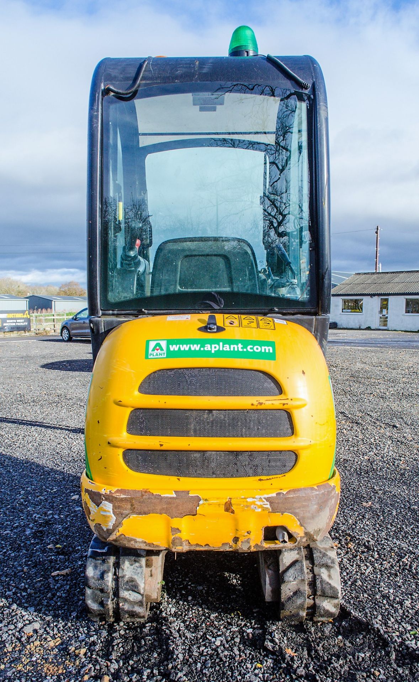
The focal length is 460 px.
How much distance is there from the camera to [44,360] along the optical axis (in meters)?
14.8

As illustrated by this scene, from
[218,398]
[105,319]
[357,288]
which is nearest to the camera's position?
[218,398]

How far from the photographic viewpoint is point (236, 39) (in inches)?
120

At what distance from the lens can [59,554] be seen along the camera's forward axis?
313cm

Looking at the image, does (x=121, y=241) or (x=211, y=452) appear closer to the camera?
(x=211, y=452)

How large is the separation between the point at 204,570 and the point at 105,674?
98cm

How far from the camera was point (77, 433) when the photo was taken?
6.27 m

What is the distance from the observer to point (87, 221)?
271 cm

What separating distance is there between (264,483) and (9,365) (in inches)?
515

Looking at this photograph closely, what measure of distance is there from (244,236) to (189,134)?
0.74 metres

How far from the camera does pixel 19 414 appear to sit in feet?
24.5

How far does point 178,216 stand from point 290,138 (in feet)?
2.73

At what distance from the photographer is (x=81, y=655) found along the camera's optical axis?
2193mm

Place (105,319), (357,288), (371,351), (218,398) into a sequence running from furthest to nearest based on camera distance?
(357,288)
(371,351)
(105,319)
(218,398)

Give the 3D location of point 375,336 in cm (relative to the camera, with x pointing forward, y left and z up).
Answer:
(2864, -1028, 30)

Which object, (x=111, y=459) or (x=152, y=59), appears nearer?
(x=111, y=459)

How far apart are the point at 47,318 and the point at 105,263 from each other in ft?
126

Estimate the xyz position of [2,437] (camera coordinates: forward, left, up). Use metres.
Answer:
(6.20, 2.78, -1.29)

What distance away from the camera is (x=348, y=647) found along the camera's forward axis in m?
2.23

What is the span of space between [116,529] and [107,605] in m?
0.49

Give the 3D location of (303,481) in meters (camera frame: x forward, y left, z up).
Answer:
(2.16, -0.44, -0.66)

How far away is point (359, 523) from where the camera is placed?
3.59 meters
